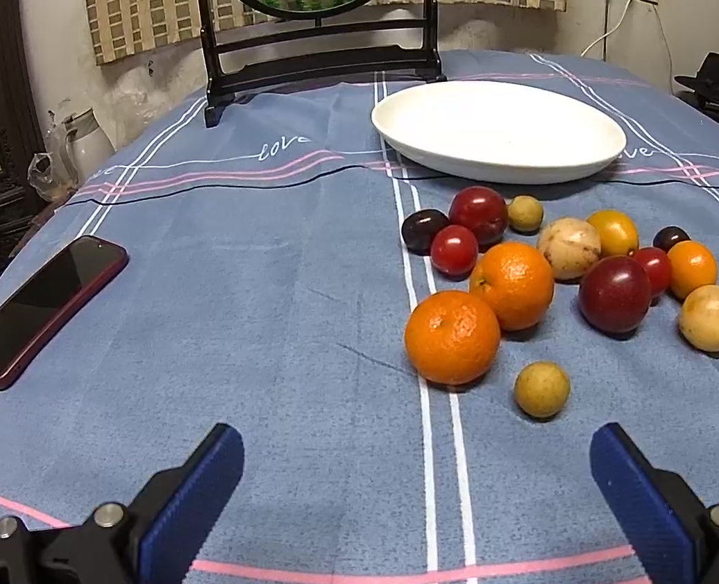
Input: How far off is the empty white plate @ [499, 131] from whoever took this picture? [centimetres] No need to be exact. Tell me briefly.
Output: The camera sees the empty white plate @ [499, 131] at a depth of 41 cm.
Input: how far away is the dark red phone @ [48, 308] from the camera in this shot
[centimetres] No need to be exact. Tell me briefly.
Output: From the viewpoint of this photo, the dark red phone @ [48, 308] is 27 cm away.
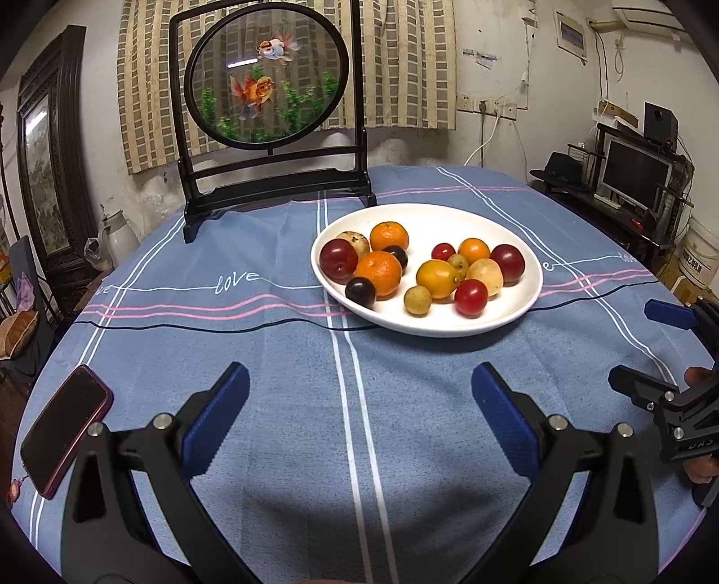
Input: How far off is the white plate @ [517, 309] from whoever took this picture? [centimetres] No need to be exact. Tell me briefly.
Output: The camera sees the white plate @ [517, 309] at a depth of 21 cm.
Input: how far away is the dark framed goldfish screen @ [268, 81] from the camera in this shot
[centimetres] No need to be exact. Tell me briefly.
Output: From the viewpoint of this photo, the dark framed goldfish screen @ [268, 81] is 37 cm away.
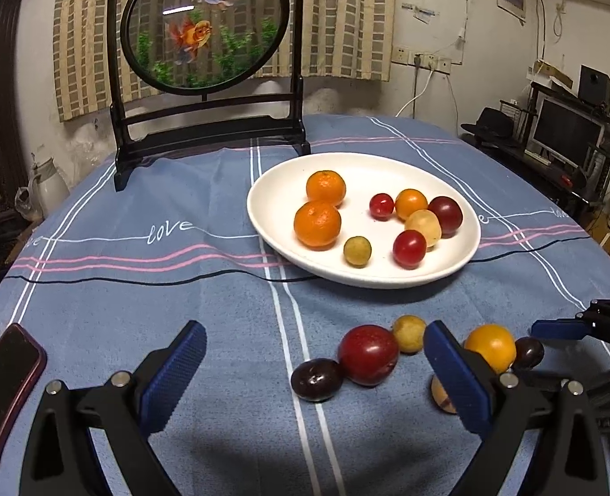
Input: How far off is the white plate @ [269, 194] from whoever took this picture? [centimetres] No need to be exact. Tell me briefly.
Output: The camera sees the white plate @ [269, 194] at a depth of 31 cm.
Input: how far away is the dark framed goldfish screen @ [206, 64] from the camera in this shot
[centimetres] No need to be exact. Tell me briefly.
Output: From the viewpoint of this photo, the dark framed goldfish screen @ [206, 64] is 37 cm away.
